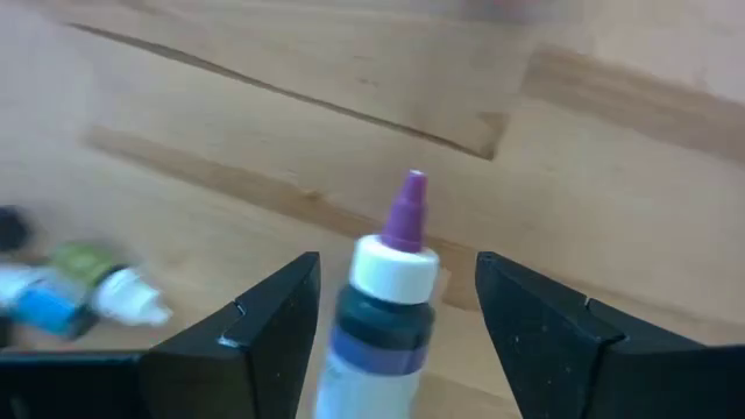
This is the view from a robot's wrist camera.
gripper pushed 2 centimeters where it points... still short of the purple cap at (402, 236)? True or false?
false

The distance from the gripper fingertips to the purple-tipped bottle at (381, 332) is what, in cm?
1.9

